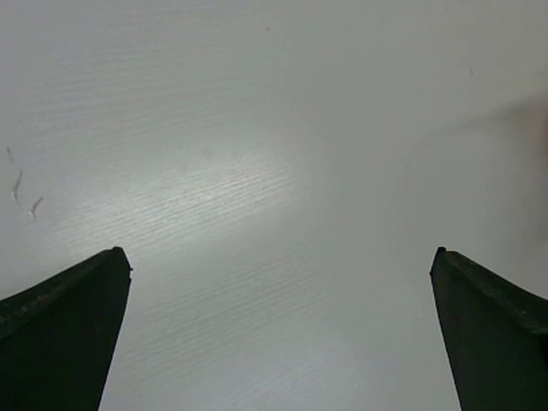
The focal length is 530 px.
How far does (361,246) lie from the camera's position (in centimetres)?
48.8

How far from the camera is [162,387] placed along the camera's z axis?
391 millimetres

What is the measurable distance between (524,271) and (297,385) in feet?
1.046

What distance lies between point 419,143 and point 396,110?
43 mm

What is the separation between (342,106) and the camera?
0.489 meters

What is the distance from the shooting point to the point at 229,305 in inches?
16.56

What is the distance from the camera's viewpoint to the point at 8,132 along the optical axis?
0.355 meters

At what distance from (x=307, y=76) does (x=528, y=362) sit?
41.2 cm

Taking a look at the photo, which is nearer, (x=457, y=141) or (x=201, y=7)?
(x=201, y=7)

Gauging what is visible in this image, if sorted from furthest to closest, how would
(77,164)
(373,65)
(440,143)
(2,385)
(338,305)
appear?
1. (440,143)
2. (373,65)
3. (338,305)
4. (77,164)
5. (2,385)

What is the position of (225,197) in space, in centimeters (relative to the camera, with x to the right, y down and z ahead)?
(-3.8, -0.7, 42.6)

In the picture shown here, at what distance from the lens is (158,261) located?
396 mm

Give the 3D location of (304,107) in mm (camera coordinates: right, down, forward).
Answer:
(27, -86, 469)

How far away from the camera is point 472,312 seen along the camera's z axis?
4.50 inches

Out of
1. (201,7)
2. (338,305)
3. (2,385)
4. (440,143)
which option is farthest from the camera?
(440,143)

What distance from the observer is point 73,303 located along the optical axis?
11.8cm

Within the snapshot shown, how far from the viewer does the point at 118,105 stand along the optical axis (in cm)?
39.0

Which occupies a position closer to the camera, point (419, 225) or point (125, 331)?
point (125, 331)

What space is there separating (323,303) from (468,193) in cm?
21.9

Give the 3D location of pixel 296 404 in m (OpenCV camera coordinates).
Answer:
(0.019, 0.165, 0.443)

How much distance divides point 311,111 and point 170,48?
0.438 feet

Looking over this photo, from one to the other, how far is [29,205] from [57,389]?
0.276 meters

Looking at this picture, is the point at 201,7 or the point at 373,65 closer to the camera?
the point at 201,7
